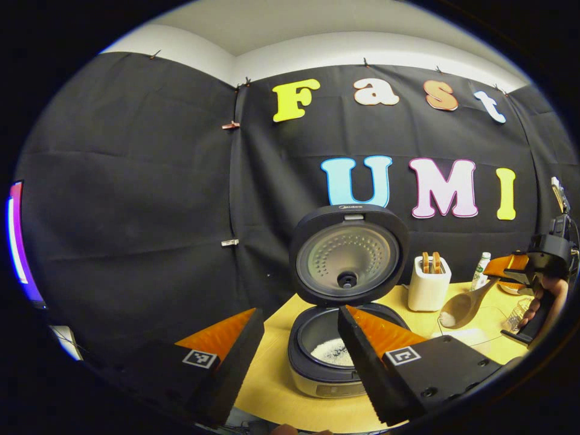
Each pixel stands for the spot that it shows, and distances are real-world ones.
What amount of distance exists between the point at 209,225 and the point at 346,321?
2.908 ft

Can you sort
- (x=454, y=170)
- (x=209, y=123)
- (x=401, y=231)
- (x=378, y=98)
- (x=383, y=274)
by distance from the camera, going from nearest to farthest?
(x=401, y=231), (x=383, y=274), (x=454, y=170), (x=378, y=98), (x=209, y=123)

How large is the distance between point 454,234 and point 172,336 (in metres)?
1.393

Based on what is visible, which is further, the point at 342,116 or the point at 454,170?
the point at 342,116

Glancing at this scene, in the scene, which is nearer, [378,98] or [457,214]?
[457,214]

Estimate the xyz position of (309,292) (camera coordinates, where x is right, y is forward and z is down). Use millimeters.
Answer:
(41, 386, 182)

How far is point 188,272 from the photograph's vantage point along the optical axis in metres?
0.753

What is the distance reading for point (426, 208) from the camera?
71.6 cm

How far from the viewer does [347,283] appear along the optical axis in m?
0.373

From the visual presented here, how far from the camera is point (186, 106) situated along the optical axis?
710mm

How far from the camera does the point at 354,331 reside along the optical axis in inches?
3.84

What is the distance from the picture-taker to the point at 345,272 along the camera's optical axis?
14.97 inches

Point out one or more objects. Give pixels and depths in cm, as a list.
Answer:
- open rice cooker (334,350): 34.4 cm

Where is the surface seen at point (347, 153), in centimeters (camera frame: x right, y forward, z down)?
(27.0, 83.6, -34.5)

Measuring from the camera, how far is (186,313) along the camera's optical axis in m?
0.693

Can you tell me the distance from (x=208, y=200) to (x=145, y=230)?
1.214 feet

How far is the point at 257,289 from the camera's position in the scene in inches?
40.61

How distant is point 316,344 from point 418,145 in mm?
958
